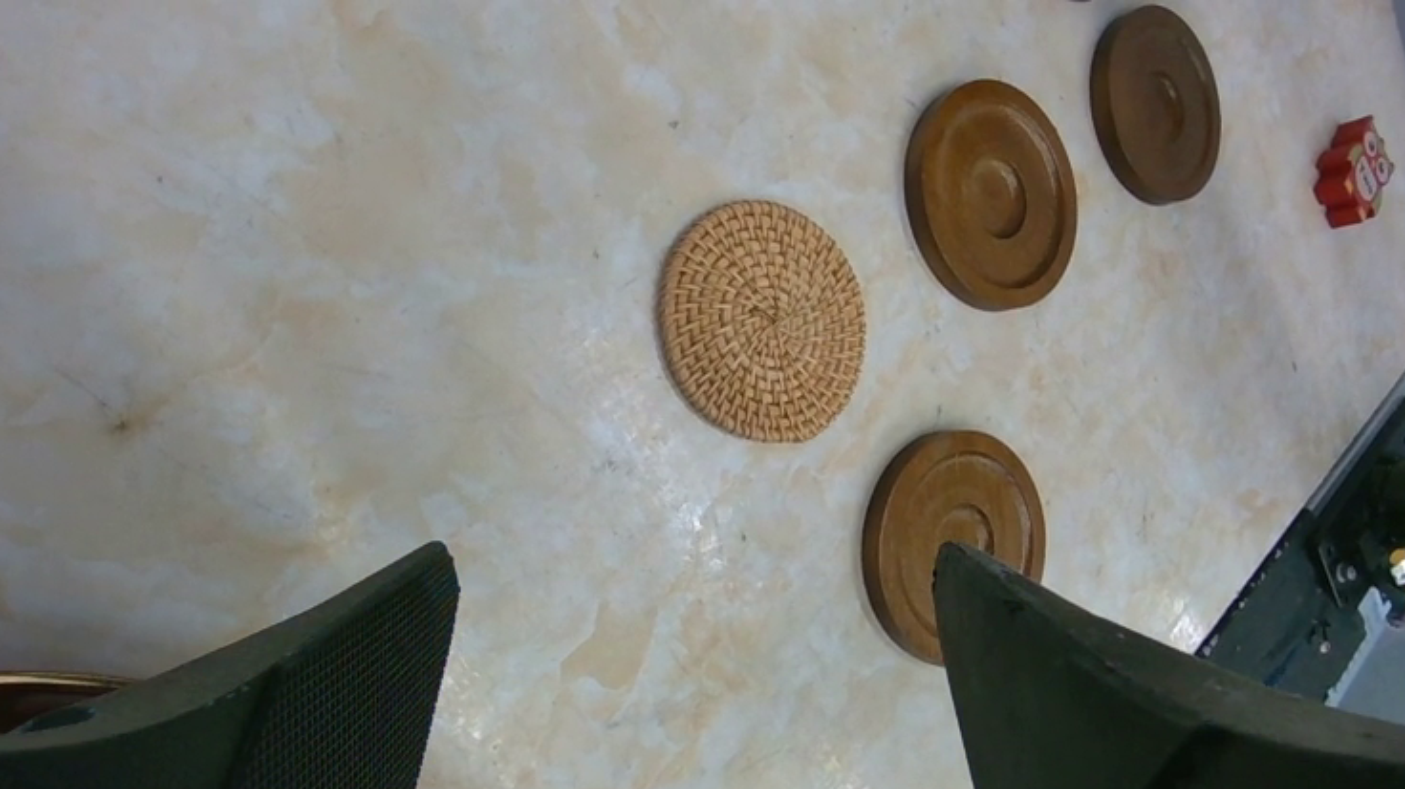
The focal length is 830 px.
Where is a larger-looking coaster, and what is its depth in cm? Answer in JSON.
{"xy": [987, 161], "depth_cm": 39.8}
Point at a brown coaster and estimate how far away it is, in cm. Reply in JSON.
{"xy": [952, 495], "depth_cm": 38.1}
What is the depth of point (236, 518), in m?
0.245
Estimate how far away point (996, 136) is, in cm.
39.8
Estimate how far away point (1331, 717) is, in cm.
7.6
